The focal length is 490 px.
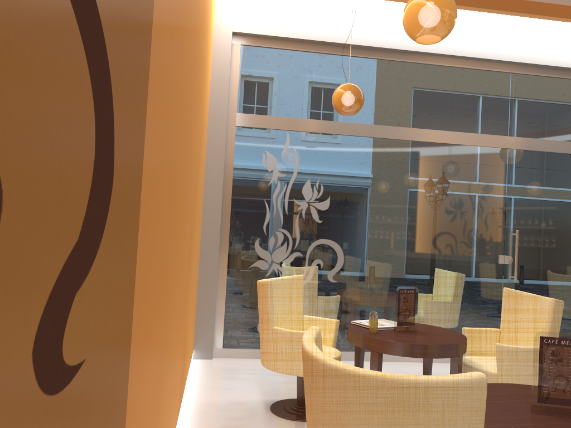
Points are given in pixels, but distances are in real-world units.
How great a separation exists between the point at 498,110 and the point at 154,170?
17.4 ft

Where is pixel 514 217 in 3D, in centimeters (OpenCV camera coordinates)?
(268, 4, 577)

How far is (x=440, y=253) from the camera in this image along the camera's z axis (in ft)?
18.5

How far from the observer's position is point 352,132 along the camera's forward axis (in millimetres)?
5535

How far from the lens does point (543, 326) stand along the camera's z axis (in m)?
3.78

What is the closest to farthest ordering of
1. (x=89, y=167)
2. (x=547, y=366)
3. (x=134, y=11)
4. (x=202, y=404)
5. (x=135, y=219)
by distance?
(x=89, y=167) < (x=134, y=11) < (x=135, y=219) < (x=547, y=366) < (x=202, y=404)

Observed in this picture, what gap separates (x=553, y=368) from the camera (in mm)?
2056

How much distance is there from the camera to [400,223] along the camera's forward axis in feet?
18.3

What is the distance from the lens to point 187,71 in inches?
93.4

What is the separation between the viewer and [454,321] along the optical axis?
563 cm

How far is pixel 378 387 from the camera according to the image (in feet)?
4.52

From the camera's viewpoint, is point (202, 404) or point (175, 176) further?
point (202, 404)

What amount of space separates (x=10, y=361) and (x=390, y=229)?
5276 mm

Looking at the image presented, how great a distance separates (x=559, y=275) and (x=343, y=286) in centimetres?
260

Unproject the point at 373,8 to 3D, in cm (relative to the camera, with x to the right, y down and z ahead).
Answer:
(97, -225, 541)

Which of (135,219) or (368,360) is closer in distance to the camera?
(135,219)

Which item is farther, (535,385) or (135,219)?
(535,385)

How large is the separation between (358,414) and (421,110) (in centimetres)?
479

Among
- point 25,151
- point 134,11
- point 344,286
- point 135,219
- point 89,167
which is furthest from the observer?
point 344,286

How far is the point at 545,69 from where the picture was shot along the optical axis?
19.3ft

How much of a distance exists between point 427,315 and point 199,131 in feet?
11.1

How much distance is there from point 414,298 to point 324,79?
2830 millimetres

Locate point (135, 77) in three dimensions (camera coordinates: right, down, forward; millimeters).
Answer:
(-324, -295, 1070)
